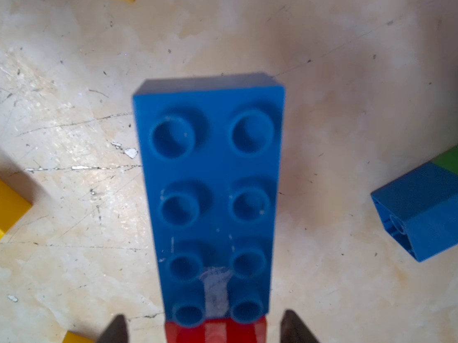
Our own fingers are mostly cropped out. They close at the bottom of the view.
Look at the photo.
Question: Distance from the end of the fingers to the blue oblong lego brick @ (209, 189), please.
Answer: 0.057 m

